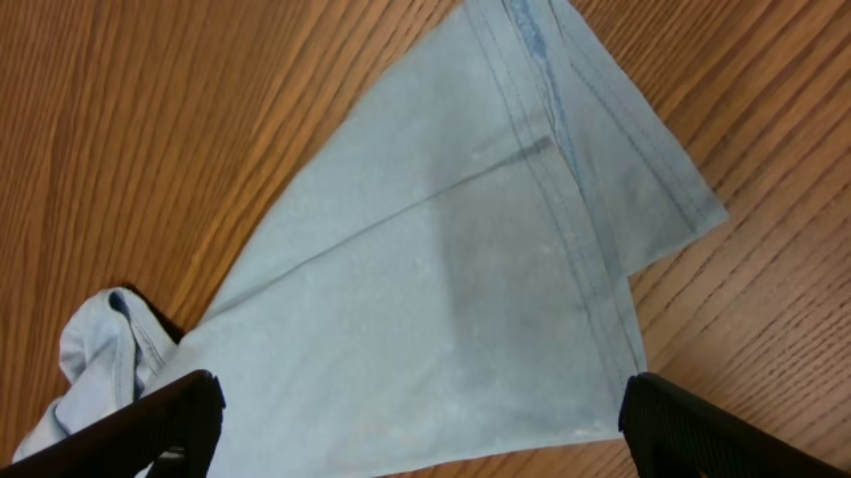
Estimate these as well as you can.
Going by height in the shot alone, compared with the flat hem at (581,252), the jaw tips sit lower.
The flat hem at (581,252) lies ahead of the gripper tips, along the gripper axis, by 0.120 metres.
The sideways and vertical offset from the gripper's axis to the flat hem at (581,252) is 0.078 metres right and 0.024 metres down.
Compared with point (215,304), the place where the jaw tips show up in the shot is lower.
